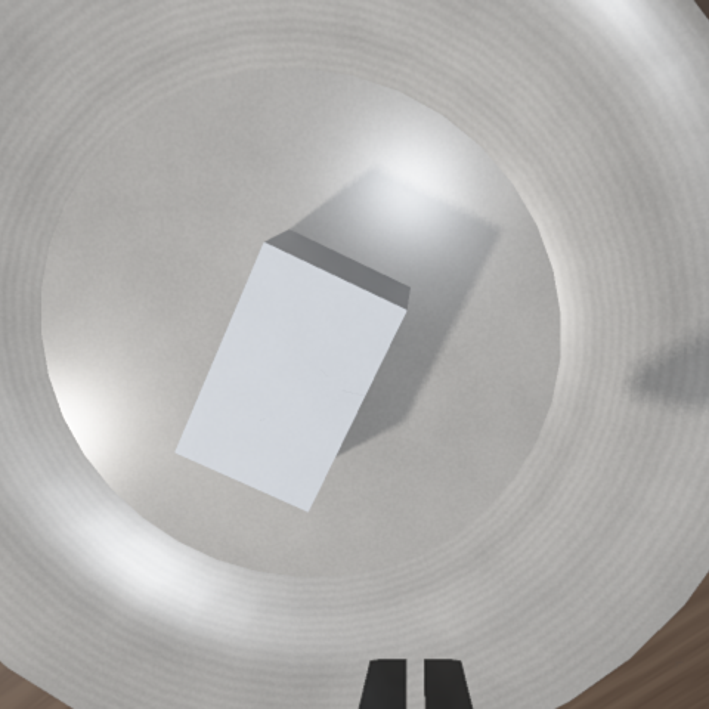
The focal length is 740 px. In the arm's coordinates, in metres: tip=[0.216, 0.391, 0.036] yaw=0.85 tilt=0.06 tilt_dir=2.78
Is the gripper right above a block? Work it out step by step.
Block: at (293, 368)
Spot straight below the gripper: (421, 483)
Gap right in the picture ≈ -0.024 m
Gap up in the picture ≈ 0.033 m
Picture right, in the arm's axes = (cos(yaw), sin(yaw)) = (cos(0.85), sin(0.85)) = (0.660, 0.751)
Picture up, in the arm's axes = (-sin(yaw), cos(yaw)) = (-0.751, 0.660)
Move = gap right * picture right + gap up * picture up = -0.024 * (0.660, 0.751) + 0.033 * (-0.751, 0.660) = (-0.041, 0.004) m
Goal = tip + move = (0.216, 0.391) + (-0.041, 0.004) = (0.175, 0.395) m
Distance to move = sqrt((-0.041)^2 + 0.004^2) = 0.041 m
Lined up (within 0.02 m)? 0.041 >= 0.02, so no
